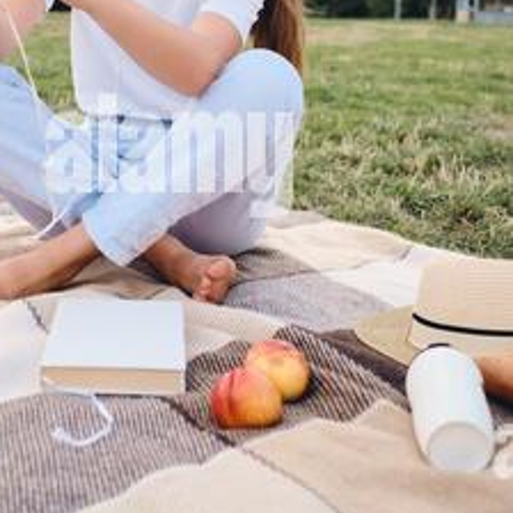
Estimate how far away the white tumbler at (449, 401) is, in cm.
134.6
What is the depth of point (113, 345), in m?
1.57
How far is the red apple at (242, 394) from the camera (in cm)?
143.5
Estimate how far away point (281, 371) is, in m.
1.53
